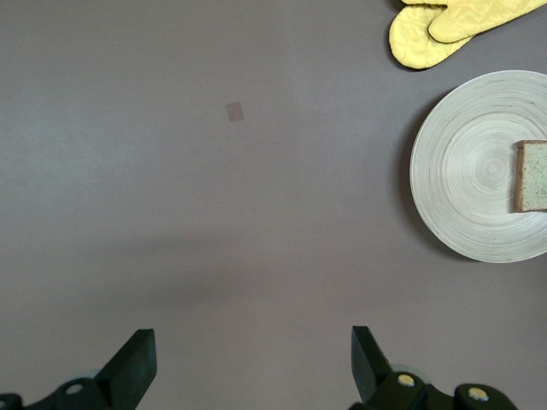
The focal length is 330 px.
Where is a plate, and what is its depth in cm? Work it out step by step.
Pixel: (464, 151)
Opposite edges: (478, 77), (478, 260)
Span in the image = 260 - 77 = 183 px
Actual span ≈ 29.0 cm
Distance = focal length * actual span / span in the image = 330 * 29.0 / 183 = 52.3 cm
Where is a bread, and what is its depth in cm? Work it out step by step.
Pixel: (531, 188)
Opposite edges: (530, 140), (530, 210)
Span in the image = 210 - 140 = 70 px
Actual span ≈ 11.4 cm
Distance = focal length * actual span / span in the image = 330 * 11.4 / 70 = 53.7 cm
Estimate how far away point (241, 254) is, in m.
0.57
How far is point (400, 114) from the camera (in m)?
0.54
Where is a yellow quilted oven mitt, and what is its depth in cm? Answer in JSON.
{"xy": [464, 19], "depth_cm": 49.9}
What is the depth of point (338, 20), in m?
0.52
